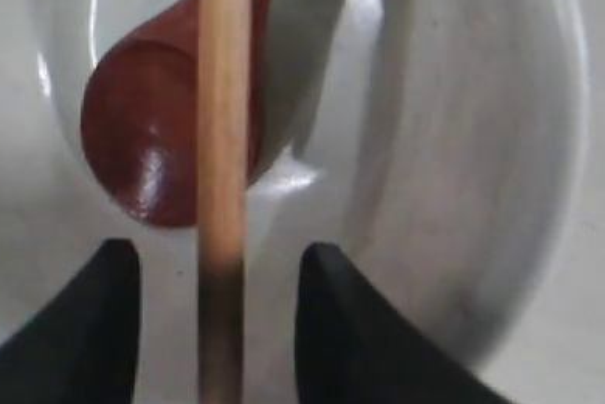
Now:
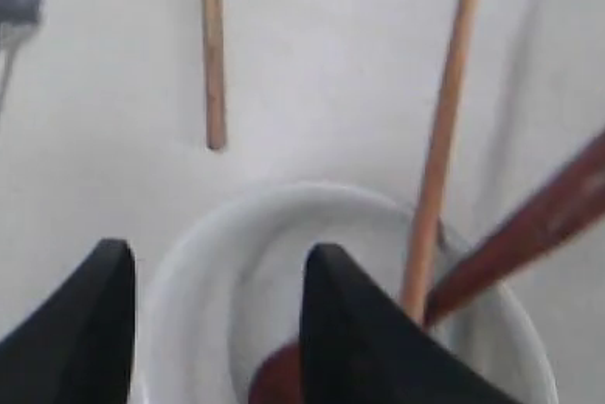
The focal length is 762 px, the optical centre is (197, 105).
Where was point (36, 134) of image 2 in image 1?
out of view
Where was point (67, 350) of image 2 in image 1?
on the gripper
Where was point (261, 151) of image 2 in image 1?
out of view
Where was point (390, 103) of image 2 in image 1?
out of view
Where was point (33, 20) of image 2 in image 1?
out of view
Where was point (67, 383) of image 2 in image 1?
on the gripper
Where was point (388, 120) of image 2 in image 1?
out of view
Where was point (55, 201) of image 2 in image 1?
out of view
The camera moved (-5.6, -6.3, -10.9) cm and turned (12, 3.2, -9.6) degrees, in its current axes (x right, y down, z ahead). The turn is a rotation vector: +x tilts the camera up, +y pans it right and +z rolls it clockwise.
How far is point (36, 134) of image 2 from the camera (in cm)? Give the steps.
In image 1: out of view, so can't triangulate
Depth ~ 32.8 cm
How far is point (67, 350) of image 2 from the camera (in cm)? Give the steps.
In image 1: it moves with the camera, so can't triangulate
Depth ~ 8.2 cm
